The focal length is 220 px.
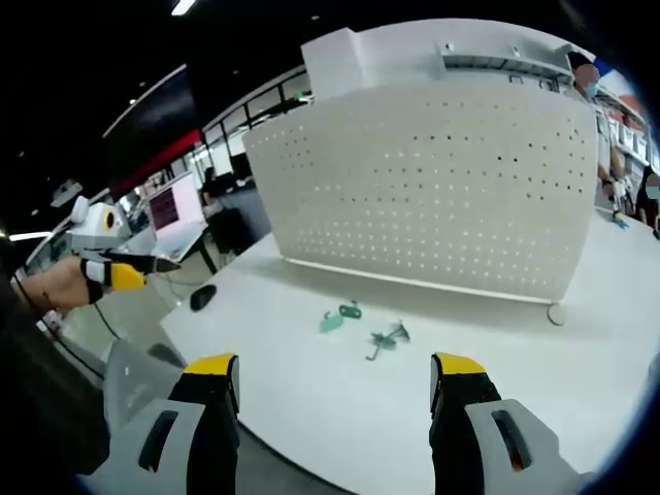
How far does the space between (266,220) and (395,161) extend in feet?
7.736

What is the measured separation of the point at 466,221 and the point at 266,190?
447 millimetres

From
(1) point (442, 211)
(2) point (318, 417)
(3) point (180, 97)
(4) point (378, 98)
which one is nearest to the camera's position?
(2) point (318, 417)

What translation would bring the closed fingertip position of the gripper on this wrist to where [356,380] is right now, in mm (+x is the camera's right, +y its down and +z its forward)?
(21, 126, 153)

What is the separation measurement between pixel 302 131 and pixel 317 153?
5.4 cm

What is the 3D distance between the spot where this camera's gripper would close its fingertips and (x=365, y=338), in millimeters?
234

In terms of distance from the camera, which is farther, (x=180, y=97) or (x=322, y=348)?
(x=180, y=97)

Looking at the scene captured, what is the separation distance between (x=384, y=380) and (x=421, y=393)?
5.9cm

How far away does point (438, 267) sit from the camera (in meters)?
0.379

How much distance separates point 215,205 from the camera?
275.6 centimetres

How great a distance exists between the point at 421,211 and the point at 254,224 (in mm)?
2532

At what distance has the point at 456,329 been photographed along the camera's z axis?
0.308 metres

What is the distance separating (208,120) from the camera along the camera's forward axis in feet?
12.933

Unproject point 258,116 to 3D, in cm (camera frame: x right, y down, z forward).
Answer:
(-156.9, -289.7, 367.3)

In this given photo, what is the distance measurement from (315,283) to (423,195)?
310mm

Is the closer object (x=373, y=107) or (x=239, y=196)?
(x=373, y=107)

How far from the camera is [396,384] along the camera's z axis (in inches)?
10.20

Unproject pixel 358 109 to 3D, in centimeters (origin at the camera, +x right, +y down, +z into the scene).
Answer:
(3.9, -23.4, 29.4)

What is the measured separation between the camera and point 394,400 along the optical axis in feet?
0.780

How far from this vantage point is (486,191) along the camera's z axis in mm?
260

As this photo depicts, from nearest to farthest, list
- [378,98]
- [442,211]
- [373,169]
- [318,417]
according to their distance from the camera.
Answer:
1. [318,417]
2. [378,98]
3. [442,211]
4. [373,169]

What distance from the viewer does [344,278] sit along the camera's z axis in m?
0.496

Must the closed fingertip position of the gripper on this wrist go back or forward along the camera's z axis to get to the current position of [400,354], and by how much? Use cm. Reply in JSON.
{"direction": "forward", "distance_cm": 17.3}

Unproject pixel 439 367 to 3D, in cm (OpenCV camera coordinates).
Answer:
(4.5, 4.7, 7.6)

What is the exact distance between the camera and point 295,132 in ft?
1.233

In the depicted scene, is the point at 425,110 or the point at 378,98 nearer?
the point at 425,110

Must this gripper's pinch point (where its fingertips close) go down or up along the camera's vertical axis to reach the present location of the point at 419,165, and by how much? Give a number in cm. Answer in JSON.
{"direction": "up", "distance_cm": 19.4}
